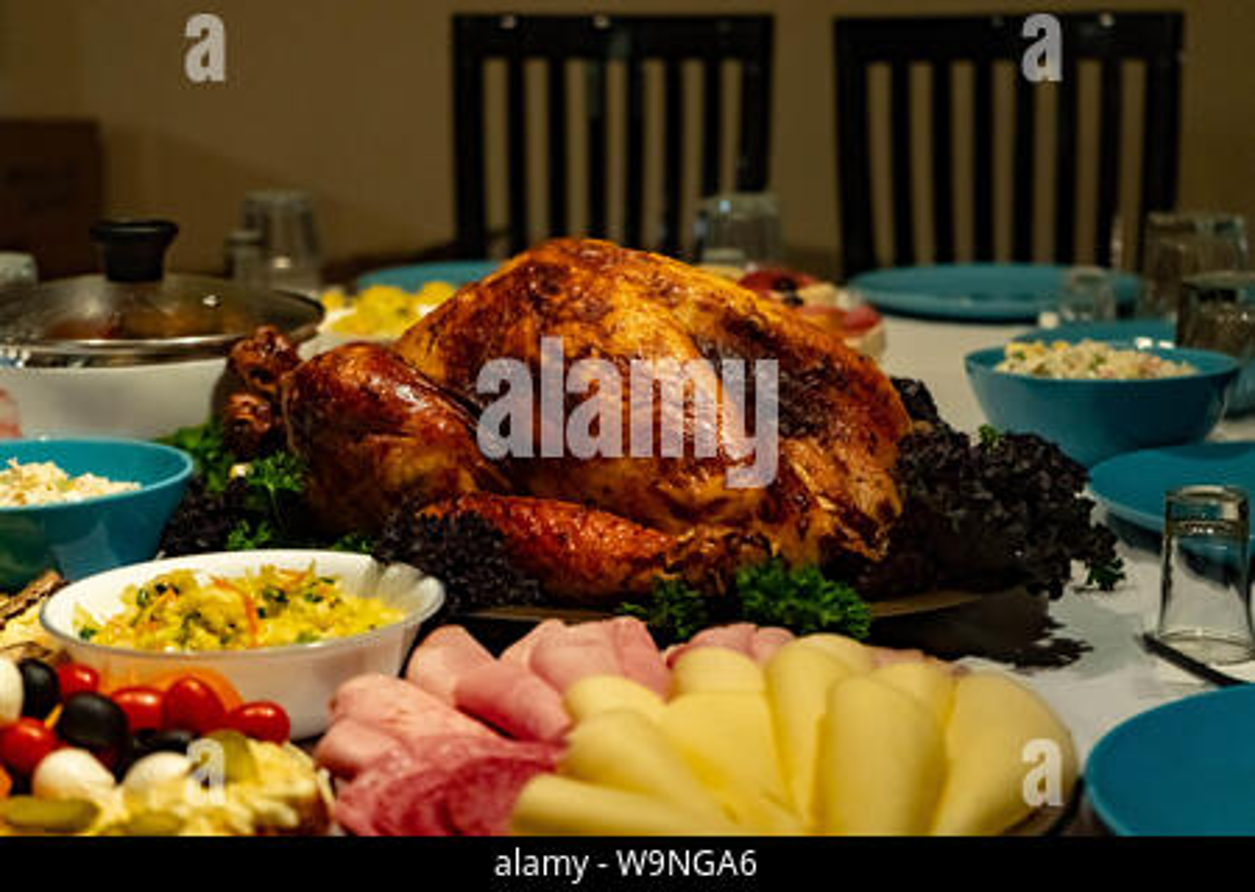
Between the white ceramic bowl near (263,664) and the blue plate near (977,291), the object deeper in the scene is the blue plate.
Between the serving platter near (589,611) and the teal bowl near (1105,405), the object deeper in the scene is the teal bowl.
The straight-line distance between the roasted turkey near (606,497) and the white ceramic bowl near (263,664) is 0.8 feet.
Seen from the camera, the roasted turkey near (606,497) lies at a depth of 4.9 feet.
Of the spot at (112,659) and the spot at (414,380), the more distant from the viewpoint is the spot at (414,380).
